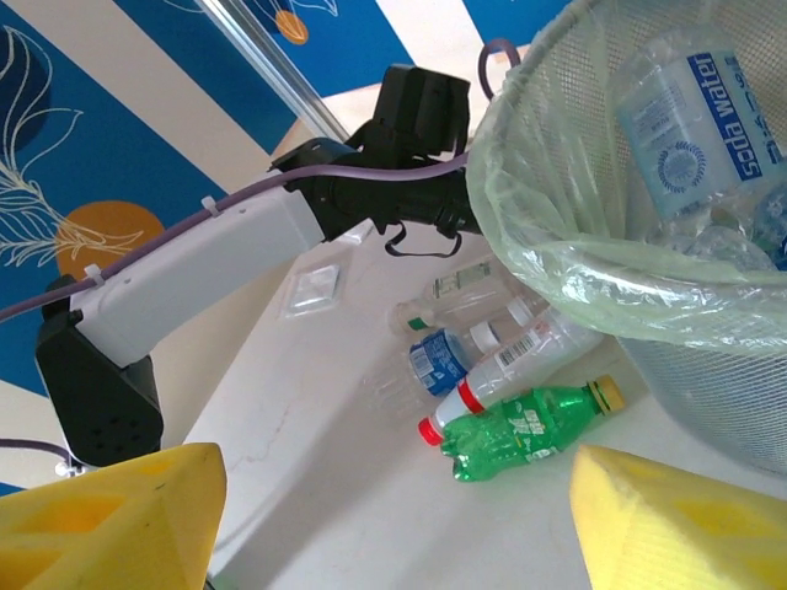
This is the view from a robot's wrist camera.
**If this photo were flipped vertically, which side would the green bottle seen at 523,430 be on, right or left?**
Right.

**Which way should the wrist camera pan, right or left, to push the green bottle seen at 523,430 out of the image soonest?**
Left.

